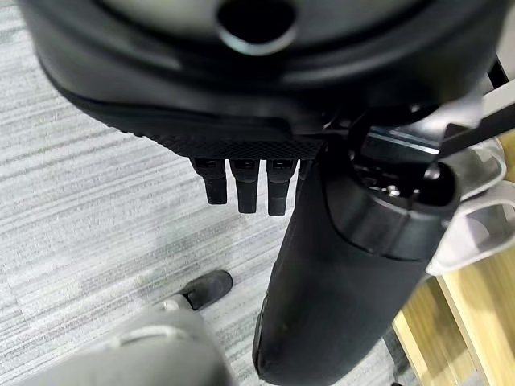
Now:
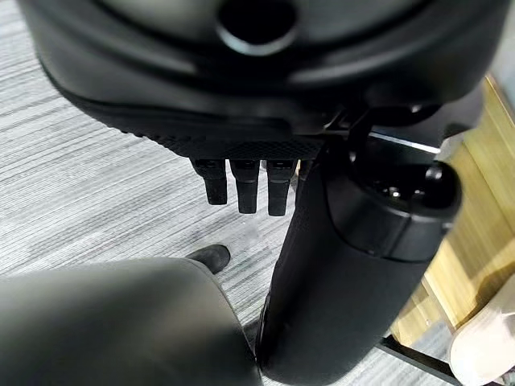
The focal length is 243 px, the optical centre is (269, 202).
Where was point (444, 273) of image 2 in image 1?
[495, 351]
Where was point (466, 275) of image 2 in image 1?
[512, 352]
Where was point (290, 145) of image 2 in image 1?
on the gripper
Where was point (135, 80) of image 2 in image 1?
on the gripper
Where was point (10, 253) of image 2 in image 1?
[64, 288]
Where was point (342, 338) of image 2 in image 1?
on the gripper
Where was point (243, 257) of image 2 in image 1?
hidden
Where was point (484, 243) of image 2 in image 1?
out of view
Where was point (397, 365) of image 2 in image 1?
out of view
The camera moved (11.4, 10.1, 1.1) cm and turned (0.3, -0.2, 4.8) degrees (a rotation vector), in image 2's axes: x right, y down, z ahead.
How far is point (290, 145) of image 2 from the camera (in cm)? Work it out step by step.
Match in image 1: it moves with the camera, so can't triangulate
Estimated depth ≈ 8.6 cm
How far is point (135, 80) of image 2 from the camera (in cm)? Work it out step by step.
Match in image 1: it moves with the camera, so can't triangulate
Estimated depth ≈ 4.7 cm
